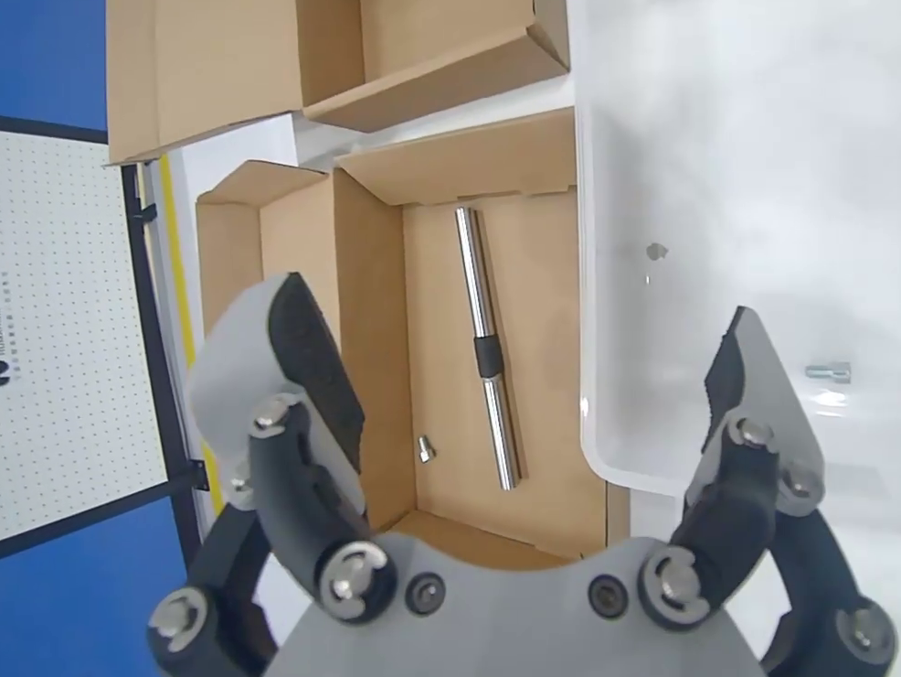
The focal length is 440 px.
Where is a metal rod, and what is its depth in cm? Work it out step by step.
Location: (488, 353)
Edge pixels: (467, 207), (509, 490)
Apparent size = √((509 − 467)² + (490 − 207)²) = 286 px
True size ≈ 23.3 cm
Depth = focal length × true size ÷ apparent size = 440 × 23.3 ÷ 286 = 35.8 cm
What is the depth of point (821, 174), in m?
0.241
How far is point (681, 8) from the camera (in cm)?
26.9
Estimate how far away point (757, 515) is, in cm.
6.9
